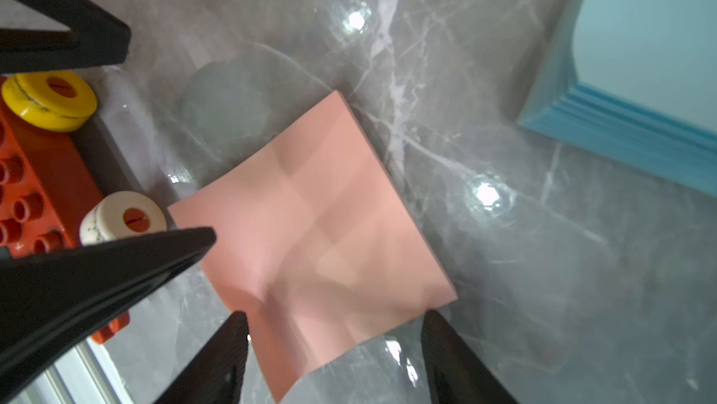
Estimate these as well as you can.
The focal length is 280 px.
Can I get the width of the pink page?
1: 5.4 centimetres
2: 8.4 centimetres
2
